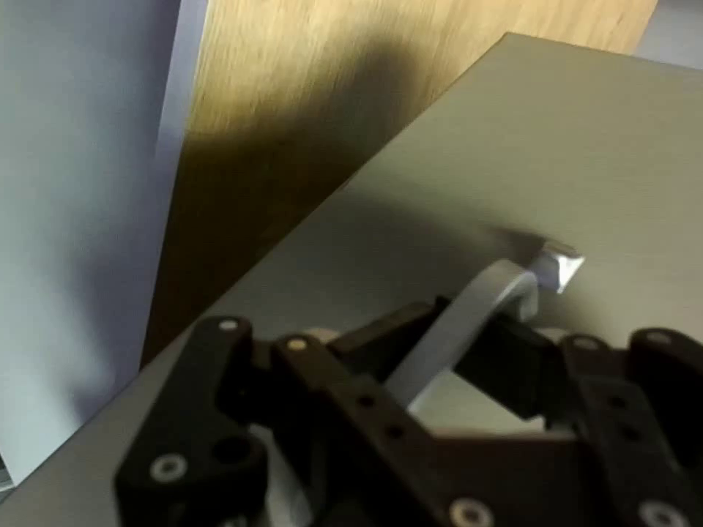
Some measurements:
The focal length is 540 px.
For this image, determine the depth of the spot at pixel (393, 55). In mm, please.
398 mm

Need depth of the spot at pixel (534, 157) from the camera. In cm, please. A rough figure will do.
23 cm

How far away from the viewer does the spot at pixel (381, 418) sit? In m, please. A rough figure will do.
0.09 m

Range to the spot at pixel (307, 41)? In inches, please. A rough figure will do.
13 in

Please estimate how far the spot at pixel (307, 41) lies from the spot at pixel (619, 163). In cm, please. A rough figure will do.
21 cm

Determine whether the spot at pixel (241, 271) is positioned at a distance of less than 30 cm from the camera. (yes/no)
No

